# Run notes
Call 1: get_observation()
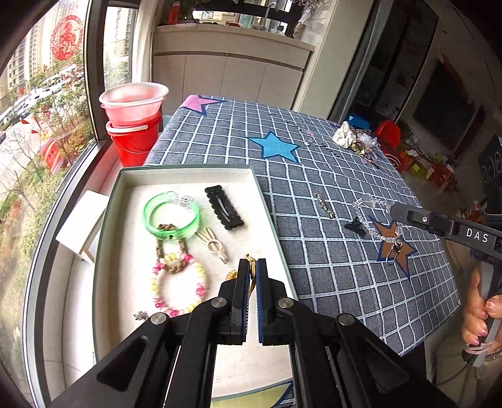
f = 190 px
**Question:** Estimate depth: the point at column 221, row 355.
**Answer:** About 0.157 m

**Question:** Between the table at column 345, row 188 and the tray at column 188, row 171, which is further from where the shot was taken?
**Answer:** The table

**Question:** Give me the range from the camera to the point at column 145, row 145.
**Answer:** About 0.891 m

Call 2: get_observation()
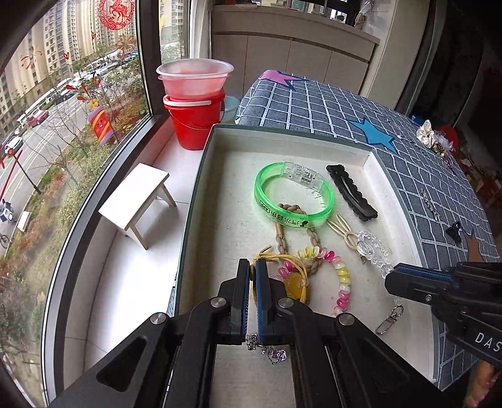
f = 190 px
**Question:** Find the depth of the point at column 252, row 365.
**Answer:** About 0.104 m

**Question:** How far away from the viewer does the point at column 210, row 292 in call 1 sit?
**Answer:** About 0.197 m

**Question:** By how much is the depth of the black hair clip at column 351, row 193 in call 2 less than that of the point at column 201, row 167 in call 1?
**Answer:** 0.086 m

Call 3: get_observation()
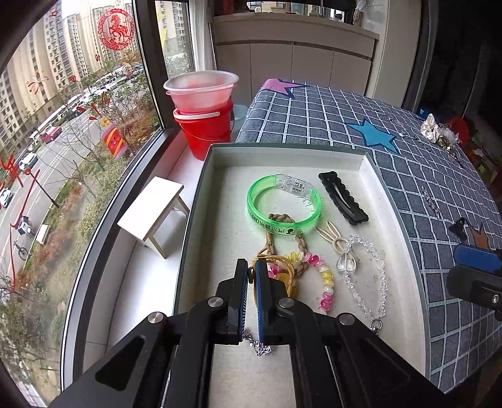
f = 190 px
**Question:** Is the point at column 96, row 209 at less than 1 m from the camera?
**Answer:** Yes

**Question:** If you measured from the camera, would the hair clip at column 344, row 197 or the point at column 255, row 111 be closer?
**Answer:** The hair clip at column 344, row 197

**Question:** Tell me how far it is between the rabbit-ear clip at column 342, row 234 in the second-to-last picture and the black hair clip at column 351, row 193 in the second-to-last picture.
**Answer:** About 0.056 m

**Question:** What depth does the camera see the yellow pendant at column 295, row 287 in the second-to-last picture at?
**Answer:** About 0.127 m

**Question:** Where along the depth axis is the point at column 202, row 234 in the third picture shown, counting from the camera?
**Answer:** About 0.183 m

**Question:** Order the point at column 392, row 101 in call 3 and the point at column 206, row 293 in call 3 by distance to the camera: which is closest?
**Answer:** The point at column 206, row 293 in call 3

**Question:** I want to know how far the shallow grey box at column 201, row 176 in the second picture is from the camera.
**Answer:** About 0.154 m

